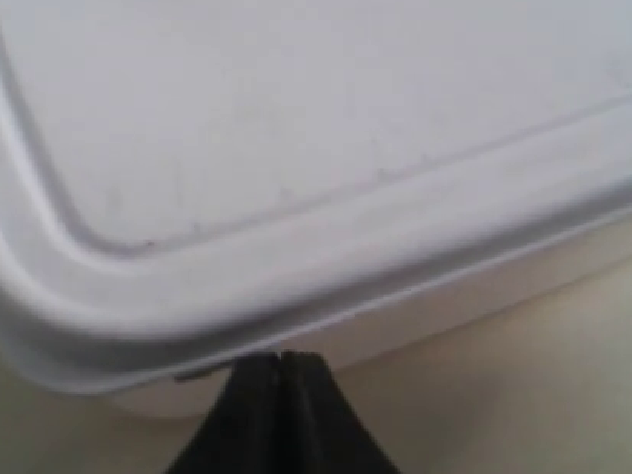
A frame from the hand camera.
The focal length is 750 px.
At what distance from the camera does the point at (558, 402) appear?
Around 6.4 inches.
At what distance from the camera does the point at (620, 253) appear?
Around 7.1 inches.
At what distance from the camera does the point at (609, 405) appear?
Around 6.5 inches.
At what distance from the camera does the point at (495, 290) appear?
Around 6.7 inches.
At what distance from the camera does the point at (528, 371) appear?
Around 6.5 inches.
